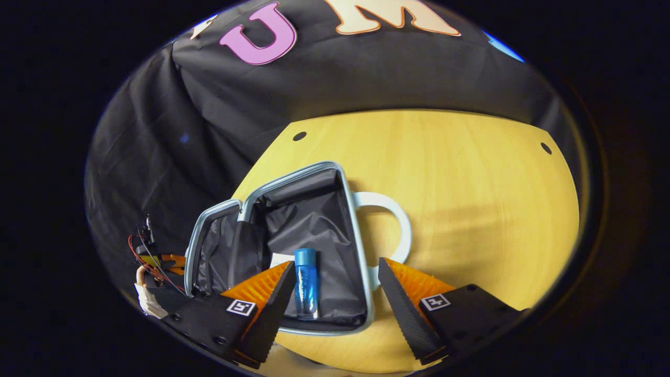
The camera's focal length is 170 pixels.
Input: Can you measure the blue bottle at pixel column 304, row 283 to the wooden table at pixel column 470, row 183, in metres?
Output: Approximately 0.375 m.
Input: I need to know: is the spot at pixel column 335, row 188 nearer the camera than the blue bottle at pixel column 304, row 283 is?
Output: nope
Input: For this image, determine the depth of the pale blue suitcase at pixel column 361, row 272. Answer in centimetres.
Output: I'd say 18.2 cm.
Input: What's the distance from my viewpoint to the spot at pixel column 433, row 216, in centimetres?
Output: It's 26.1 cm away.
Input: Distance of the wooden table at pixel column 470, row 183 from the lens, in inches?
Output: Roughly 10.3 in.
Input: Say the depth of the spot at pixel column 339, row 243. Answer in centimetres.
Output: It's about 25.8 cm away.
